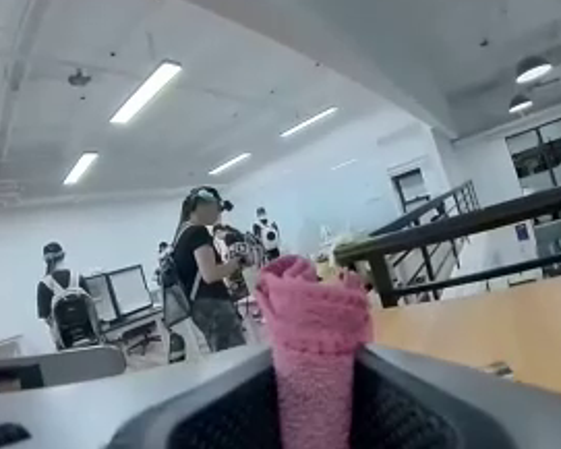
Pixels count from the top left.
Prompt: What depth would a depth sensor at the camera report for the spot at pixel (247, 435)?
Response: about 3.3 inches

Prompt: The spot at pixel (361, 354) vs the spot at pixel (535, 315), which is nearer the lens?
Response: the spot at pixel (361, 354)

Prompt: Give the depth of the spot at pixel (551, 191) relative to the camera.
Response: about 31.7 inches

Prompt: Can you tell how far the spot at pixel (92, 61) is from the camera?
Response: about 117.1 inches

